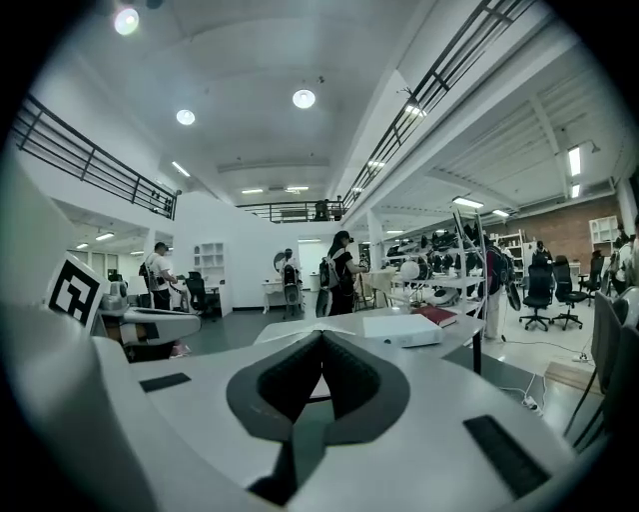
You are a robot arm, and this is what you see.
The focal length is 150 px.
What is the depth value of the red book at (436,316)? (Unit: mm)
Roughly 665 millimetres from the viewpoint.
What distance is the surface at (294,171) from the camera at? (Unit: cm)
Around 696 centimetres.
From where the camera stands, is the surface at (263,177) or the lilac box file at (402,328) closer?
Looks like the lilac box file at (402,328).
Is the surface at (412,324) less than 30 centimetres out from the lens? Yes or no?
no
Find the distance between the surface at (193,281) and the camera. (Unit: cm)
Roughly 261 centimetres.
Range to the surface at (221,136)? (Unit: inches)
Looks like 157 inches.
